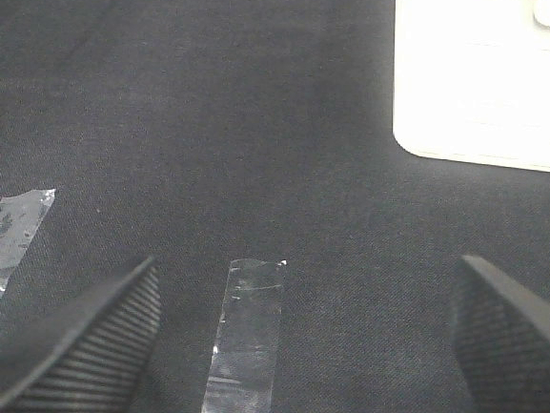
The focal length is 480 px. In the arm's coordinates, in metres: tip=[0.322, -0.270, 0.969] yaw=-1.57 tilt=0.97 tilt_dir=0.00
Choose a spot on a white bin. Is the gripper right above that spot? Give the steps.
White bin: at (496, 79)
Going straight down, the gripper lands: below the picture
Error right in the picture ~ 0.149 m
Error up in the picture ~ 0.216 m
Picture right, in the arm's axes = (cos(yaw), sin(yaw)) = (cos(-1.57), sin(-1.57)) = (0.001, -1.000)
Picture up, in the arm's axes = (-sin(yaw), cos(yaw)) = (1.000, 0.001)
Move = error right * picture right + error up * picture up = 0.149 * (0.001, -1.000) + 0.216 * (1.000, 0.001) = (0.216, -0.149) m
New position = tip + move = (0.322, -0.270) + (0.216, -0.149) = (0.538, -0.419) m
Distance to move = sqrt(0.216**2 + (-0.149)**2) = 0.262 m
Lined up (within 0.02 m)? 0.262 >= 0.02, so no
